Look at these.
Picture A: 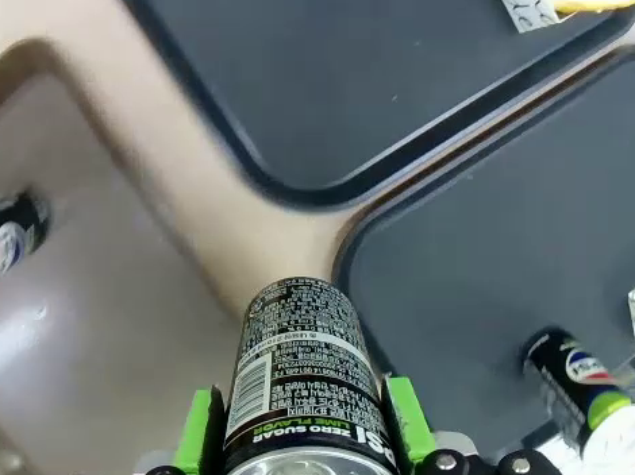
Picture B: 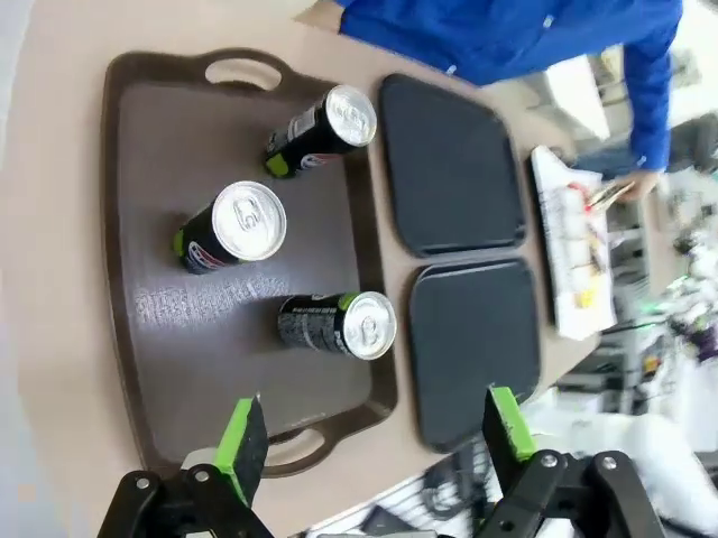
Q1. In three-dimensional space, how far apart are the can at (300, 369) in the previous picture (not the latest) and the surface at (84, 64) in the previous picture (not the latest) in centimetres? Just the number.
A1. 25.6

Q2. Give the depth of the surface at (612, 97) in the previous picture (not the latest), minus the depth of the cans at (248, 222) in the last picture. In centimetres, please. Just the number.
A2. 5.6

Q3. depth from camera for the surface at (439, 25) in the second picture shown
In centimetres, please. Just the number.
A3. 53.2

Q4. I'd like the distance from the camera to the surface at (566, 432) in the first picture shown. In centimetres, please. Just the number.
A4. 27.7

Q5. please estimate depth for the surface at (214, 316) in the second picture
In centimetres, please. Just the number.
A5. 35.1

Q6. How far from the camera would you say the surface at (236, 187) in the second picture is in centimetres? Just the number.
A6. 24.9

